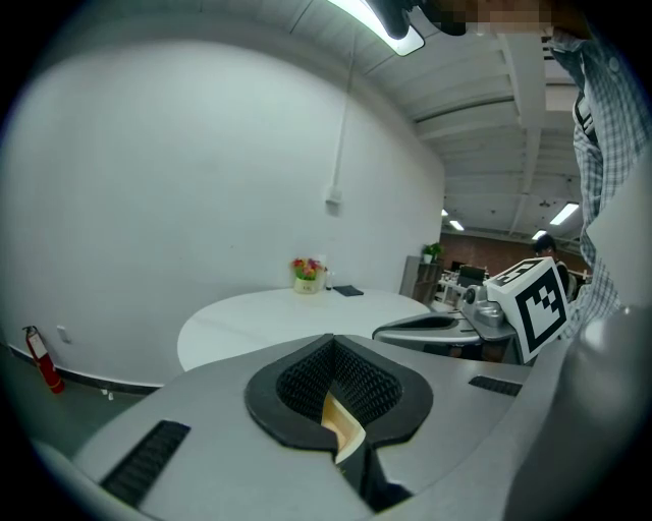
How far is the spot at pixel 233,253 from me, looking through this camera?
Its depth is about 0.665 meters.
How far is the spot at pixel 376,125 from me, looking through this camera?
Its depth is about 1.004 meters.
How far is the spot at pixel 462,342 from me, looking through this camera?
Its depth is about 0.097 meters.
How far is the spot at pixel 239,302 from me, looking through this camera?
Its depth is about 0.579 meters.
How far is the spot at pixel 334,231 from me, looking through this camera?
Its depth is about 0.956 meters.
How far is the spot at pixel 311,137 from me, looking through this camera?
Its depth is about 0.758 meters.
